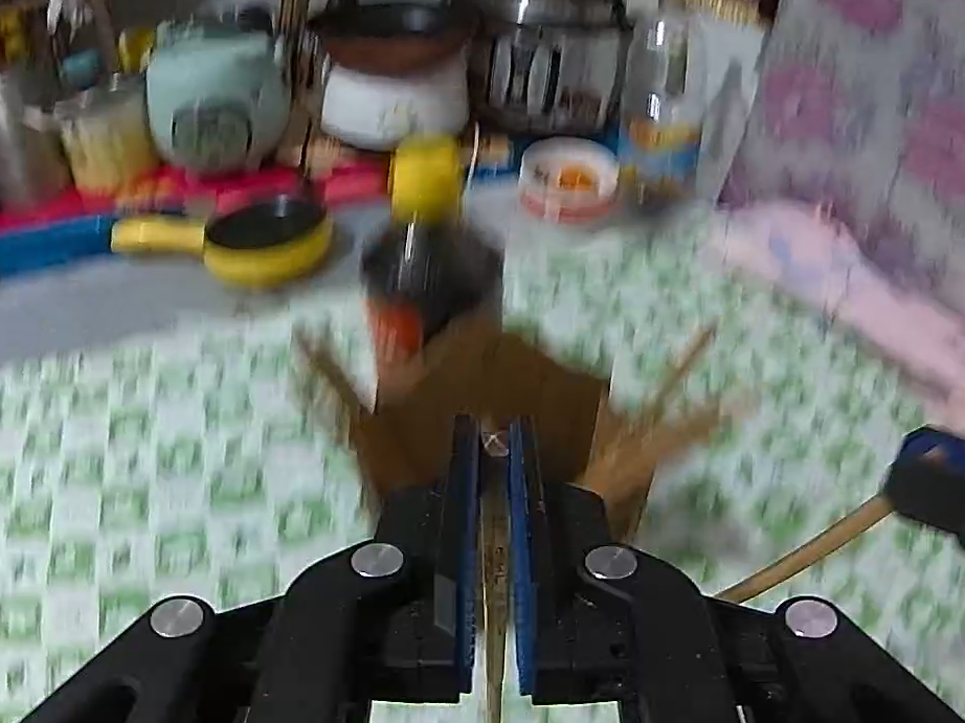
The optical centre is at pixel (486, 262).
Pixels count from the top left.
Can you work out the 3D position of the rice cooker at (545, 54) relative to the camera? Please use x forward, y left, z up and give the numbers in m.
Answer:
(0.892, -0.075, 0.317)
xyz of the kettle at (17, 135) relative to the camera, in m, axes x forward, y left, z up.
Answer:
(0.761, 0.720, 0.210)
